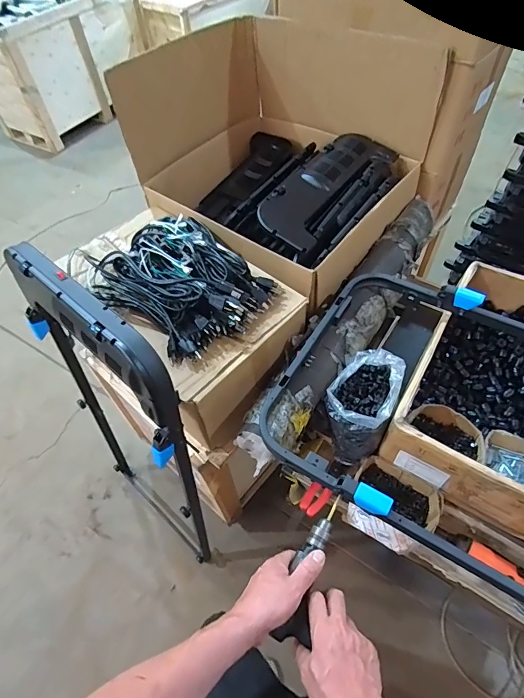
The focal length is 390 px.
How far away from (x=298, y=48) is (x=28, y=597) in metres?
1.940

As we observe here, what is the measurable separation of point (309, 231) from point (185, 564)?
1.231 m

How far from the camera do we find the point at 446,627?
4.164ft

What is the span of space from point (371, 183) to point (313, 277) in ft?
1.254

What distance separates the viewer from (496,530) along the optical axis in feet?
2.615

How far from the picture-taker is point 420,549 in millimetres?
756

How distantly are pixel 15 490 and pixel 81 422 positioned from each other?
35.7 centimetres

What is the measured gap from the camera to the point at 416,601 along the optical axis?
1.282 meters

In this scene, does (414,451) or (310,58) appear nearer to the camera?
(414,451)

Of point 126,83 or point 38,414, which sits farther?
point 38,414

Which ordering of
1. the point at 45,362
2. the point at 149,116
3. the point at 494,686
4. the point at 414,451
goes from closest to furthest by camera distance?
the point at 414,451
the point at 149,116
the point at 494,686
the point at 45,362

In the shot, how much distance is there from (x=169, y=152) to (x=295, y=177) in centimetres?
37.4

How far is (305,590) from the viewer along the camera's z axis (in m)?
0.529

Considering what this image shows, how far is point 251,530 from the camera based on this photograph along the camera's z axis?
1454 millimetres

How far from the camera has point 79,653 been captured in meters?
1.283

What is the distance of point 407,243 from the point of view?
104.0 centimetres

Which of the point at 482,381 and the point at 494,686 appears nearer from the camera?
the point at 482,381

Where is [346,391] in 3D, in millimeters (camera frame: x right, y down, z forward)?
(180, 91, 826)

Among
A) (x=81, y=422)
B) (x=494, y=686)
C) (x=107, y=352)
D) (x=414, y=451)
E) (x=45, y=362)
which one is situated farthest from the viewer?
(x=45, y=362)

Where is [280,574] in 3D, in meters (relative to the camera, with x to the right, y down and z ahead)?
(0.025, 0.315, 0.539)

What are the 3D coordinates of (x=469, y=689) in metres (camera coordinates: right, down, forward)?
(0.621, 1.020, 1.138)

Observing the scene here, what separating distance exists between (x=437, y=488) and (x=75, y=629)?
1.311 meters

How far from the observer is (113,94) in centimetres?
90.3
